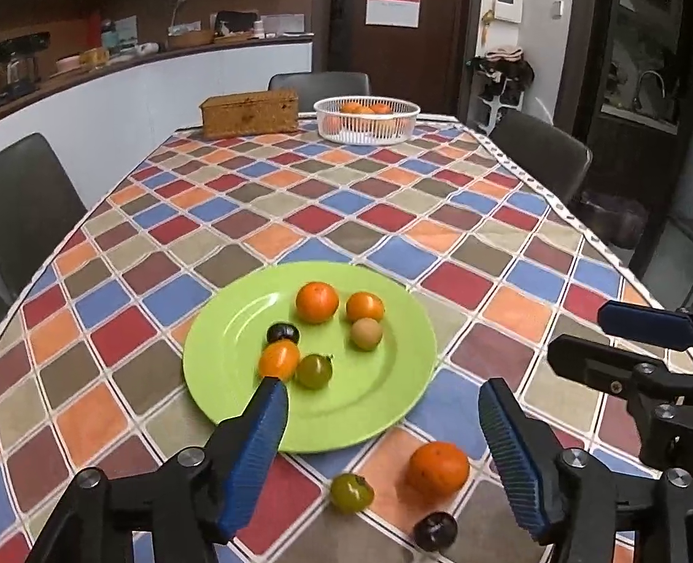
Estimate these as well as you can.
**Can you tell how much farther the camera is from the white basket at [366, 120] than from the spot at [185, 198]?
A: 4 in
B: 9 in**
B

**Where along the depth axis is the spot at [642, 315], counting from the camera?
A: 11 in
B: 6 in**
B

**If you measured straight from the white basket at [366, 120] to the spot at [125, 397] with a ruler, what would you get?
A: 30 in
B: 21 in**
A

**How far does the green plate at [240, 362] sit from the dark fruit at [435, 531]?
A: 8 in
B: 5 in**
A

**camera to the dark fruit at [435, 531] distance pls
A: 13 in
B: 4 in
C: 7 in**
C

